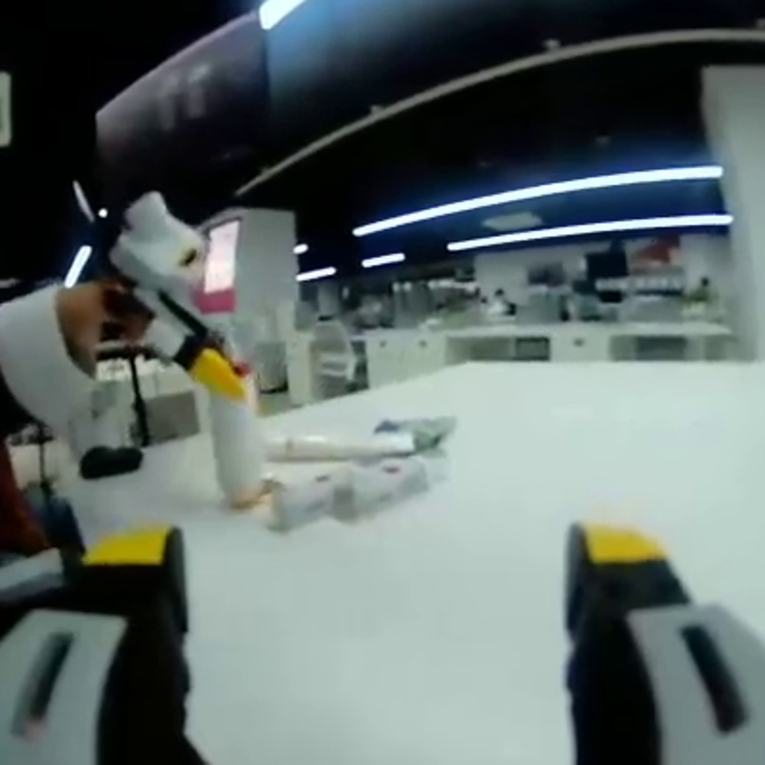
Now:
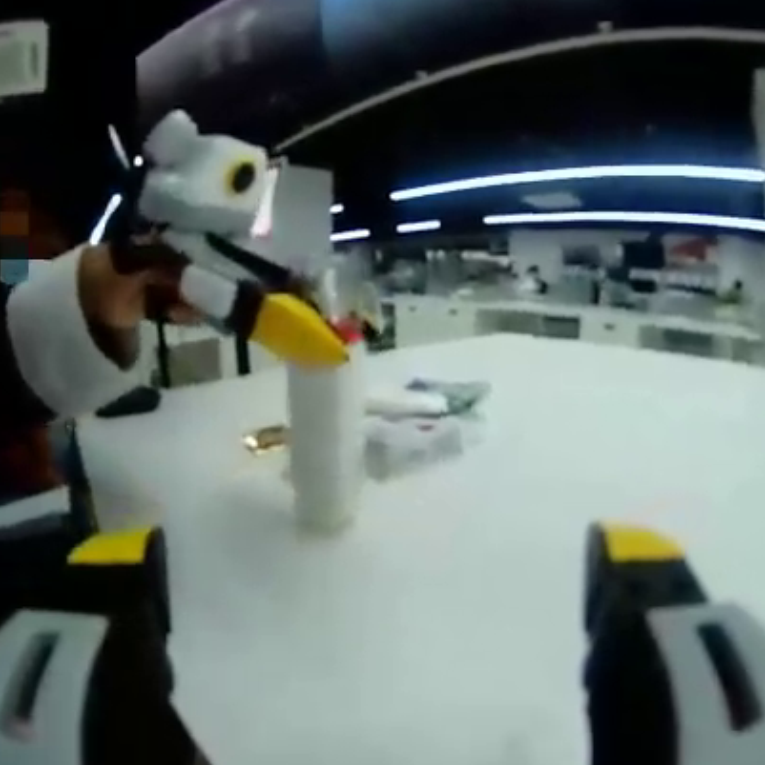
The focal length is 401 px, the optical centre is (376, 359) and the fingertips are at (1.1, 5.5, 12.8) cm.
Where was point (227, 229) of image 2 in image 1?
[177, 293]
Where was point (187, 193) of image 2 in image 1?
[153, 261]
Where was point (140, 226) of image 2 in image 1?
[114, 276]
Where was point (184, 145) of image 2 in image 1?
[150, 223]
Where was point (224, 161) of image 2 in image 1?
[180, 240]
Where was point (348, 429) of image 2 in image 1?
[321, 476]
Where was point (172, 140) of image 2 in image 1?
[143, 219]
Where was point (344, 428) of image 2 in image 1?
[316, 476]
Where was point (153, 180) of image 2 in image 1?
[125, 242]
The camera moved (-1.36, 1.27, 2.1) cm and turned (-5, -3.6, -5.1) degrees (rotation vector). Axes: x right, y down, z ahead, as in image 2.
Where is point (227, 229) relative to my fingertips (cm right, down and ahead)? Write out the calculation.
Same point in image 1: (177, 293)
Lens distortion: too large to triangulate
Estimated depth ≈ 24.6 cm
Right of the camera ≈ -10.0 cm
Down from the camera ≈ -8.7 cm
From the fingertips = (right, down, depth) - fingertips = (-10.0, -8.7, 24.6) - (1.1, 5.5, 12.8) = (-11.1, -14.2, 11.8) cm
Would the fingertips close on that exact spot? no
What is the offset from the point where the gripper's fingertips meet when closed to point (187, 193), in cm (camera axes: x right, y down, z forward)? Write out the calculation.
Same point in image 1: (153, 261)
Lens distortion: too large to triangulate
Estimated depth ≈ 21.2 cm
Right of the camera ≈ -11.6 cm
Down from the camera ≈ -10.2 cm
From the fingertips = (right, down, depth) - fingertips = (-11.6, -10.2, 21.2) - (1.1, 5.5, 12.8) = (-12.7, -15.7, 8.4) cm
Would the fingertips close on that exact spot? no
